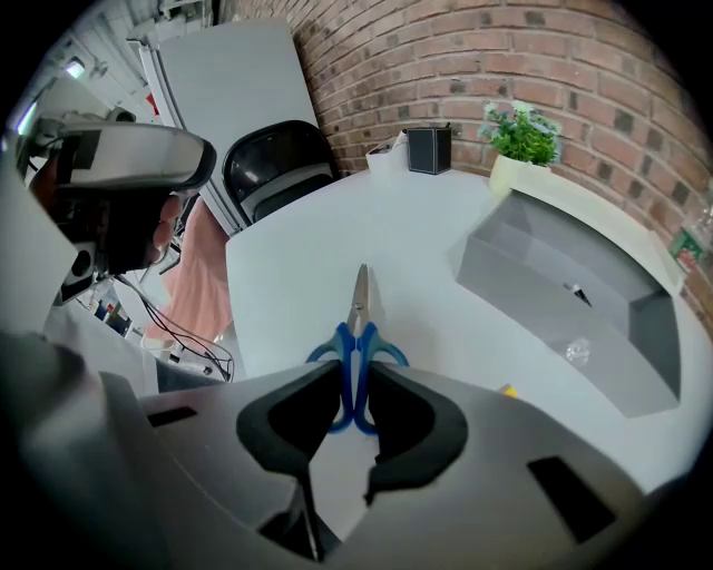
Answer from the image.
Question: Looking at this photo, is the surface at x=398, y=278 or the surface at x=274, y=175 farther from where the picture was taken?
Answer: the surface at x=274, y=175

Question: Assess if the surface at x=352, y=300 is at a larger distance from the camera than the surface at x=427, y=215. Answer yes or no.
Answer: no

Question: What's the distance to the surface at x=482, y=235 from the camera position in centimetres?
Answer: roughly 13.0 centimetres

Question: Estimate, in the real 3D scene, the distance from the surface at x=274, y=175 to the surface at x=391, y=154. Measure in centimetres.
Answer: roughly 42.4 centimetres

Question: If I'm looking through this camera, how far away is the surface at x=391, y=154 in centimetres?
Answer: roughly 39.3 centimetres

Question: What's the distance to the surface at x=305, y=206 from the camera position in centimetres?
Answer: roughly 37.9 centimetres

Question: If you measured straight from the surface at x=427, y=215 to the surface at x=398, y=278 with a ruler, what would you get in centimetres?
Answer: roughly 14.1 centimetres

